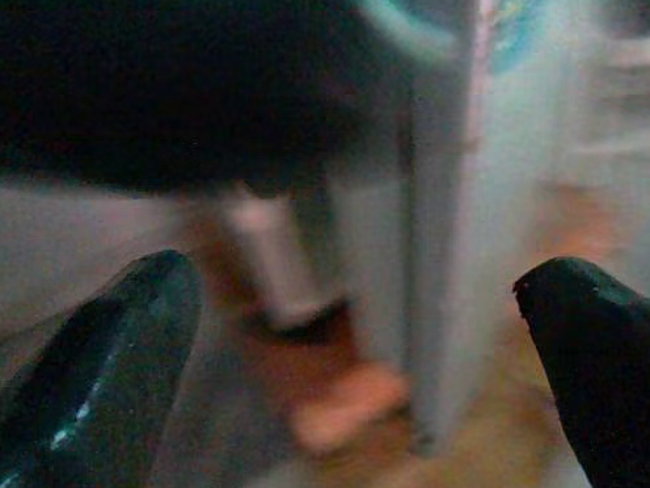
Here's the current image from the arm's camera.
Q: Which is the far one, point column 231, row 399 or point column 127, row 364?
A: point column 231, row 399
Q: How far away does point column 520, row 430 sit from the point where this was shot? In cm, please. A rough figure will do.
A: 86
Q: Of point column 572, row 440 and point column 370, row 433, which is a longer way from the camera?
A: point column 370, row 433
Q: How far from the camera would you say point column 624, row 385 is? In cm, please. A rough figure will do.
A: 7
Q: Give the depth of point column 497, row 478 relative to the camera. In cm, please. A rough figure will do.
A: 83
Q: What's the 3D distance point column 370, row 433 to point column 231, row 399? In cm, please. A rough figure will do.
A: 25
